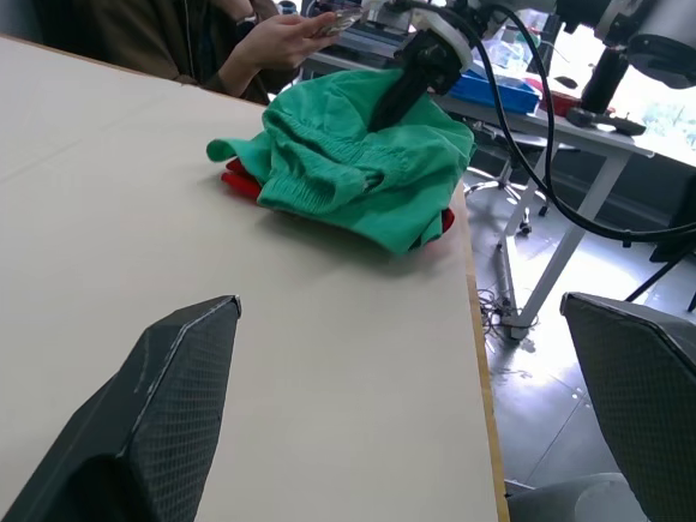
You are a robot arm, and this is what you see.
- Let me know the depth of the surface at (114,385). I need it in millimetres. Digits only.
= 63
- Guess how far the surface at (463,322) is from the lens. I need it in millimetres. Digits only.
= 334
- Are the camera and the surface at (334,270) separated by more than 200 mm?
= yes
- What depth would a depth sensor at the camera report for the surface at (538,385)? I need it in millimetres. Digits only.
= 1477
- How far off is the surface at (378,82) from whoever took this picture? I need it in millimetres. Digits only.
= 454
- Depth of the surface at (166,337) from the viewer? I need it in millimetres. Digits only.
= 72
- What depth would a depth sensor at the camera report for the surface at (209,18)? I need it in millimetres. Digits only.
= 894
